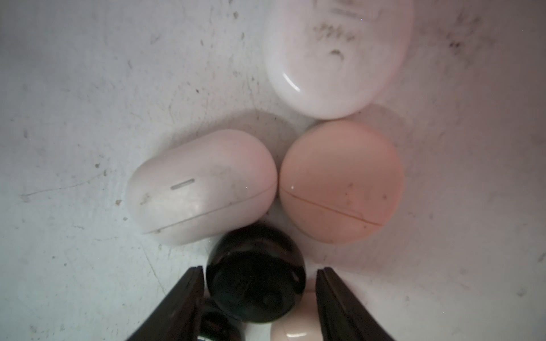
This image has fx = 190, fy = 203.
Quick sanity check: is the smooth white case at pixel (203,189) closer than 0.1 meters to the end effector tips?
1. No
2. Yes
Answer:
2
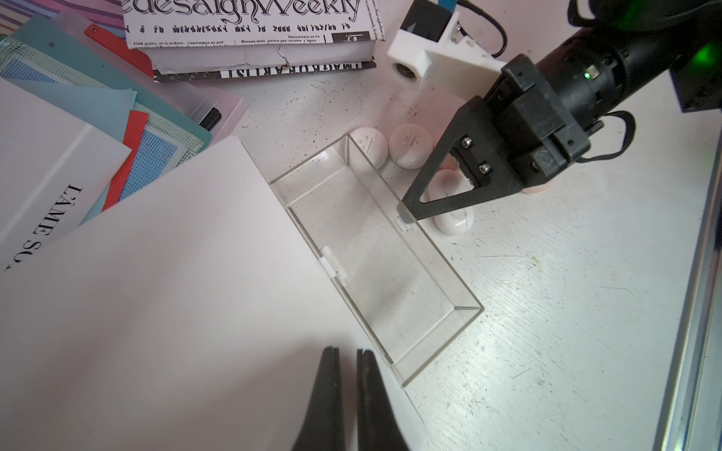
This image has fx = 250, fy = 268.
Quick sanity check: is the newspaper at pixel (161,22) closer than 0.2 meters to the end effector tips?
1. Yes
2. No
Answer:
2
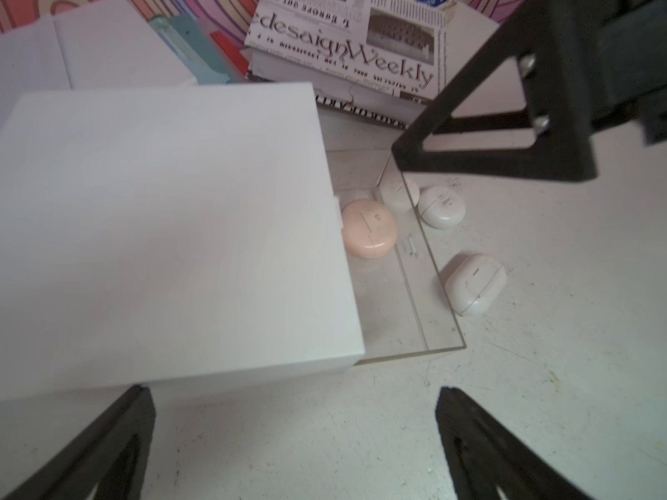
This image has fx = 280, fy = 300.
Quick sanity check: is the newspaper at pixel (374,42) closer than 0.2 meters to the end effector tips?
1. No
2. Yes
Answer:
1
